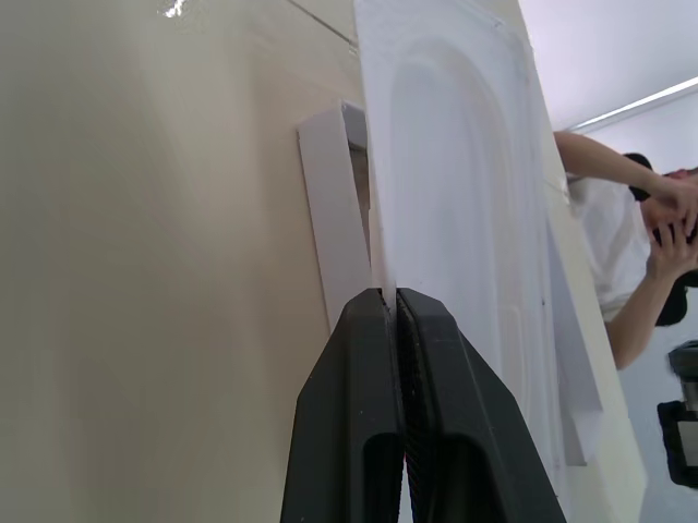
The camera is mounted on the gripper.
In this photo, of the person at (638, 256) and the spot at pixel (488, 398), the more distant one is the person at (638, 256).
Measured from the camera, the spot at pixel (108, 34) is 13 centimeters away.
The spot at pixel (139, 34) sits 13 centimeters from the camera.
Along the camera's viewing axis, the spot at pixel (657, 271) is 81 centimeters out.
